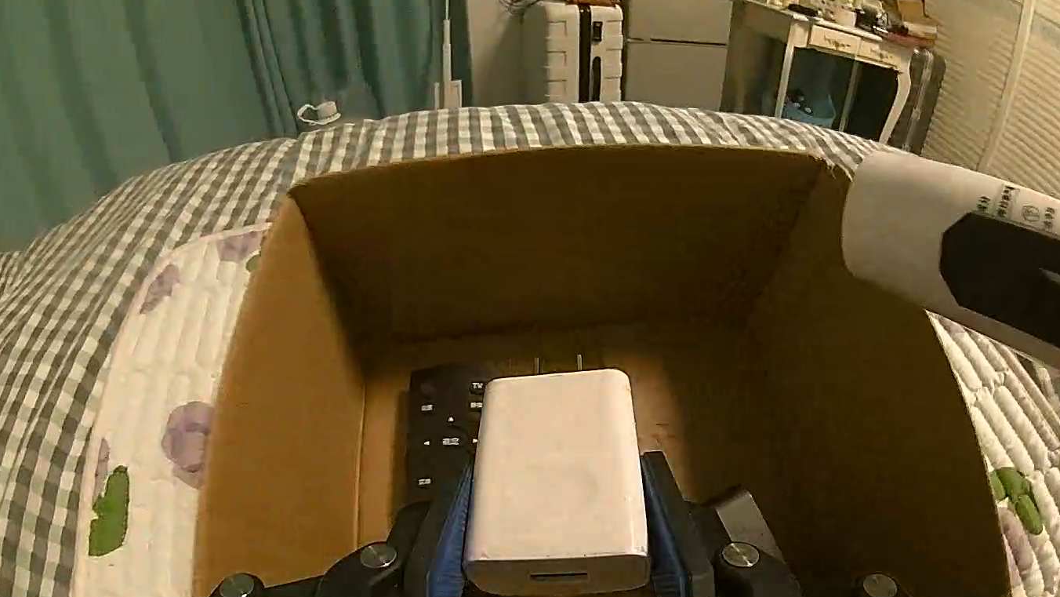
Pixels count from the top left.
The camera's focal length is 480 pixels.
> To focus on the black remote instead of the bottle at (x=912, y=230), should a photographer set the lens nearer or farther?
farther
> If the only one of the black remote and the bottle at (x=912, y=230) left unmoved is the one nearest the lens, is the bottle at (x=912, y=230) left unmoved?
yes
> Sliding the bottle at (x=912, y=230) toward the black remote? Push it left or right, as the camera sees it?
left
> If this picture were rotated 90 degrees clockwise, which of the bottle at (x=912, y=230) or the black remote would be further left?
the black remote
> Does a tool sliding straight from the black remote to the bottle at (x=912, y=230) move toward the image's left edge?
no
